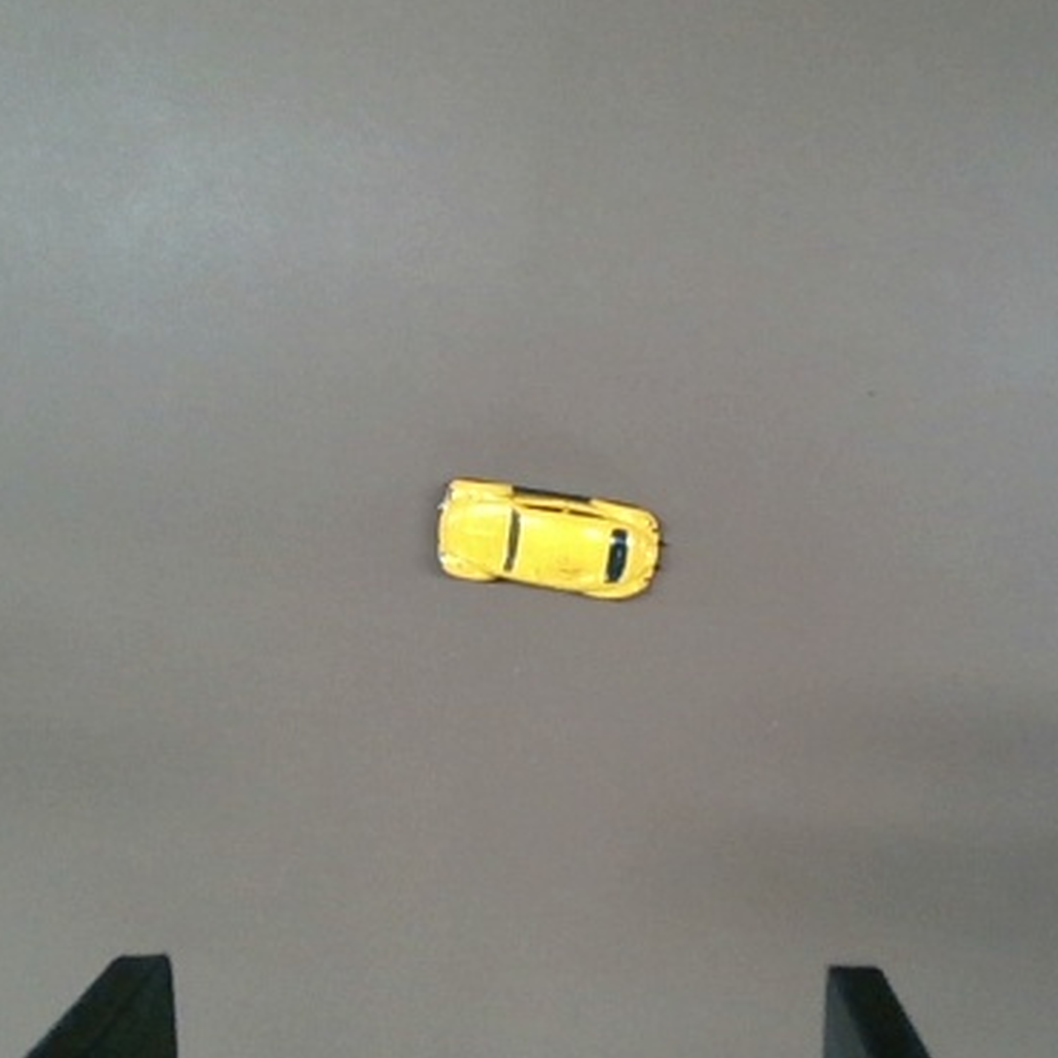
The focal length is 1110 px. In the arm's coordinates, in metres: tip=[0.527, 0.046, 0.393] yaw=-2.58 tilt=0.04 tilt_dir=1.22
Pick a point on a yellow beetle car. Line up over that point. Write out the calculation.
Yellow beetle car: at (579, 544)
Spot straight below the gripper: (577, 594)
Offset right in the picture ≈ 0.001 m
Offset up in the picture ≈ 0.029 m
Picture right, in the arm's axes = (cos(yaw), sin(yaw)) = (cos(-2.58), sin(-2.58)) = (-0.846, -0.533)
Picture up, in the arm's axes = (-sin(yaw), cos(yaw)) = (0.533, -0.846)
Move = offset right × picture right + offset up × picture up = 0.001 × (-0.846, -0.533) + 0.029 × (0.533, -0.846) = (0.015, -0.025) m
Goal = tip + move = (0.527, 0.046) + (0.015, -0.025) = (0.542, 0.021) m
Distance to move = √(0.015² + (-0.025)²) = 0.029 m
Lined up to begin with (within 0.02 m)? 0.029 ≥ 0.02, so no
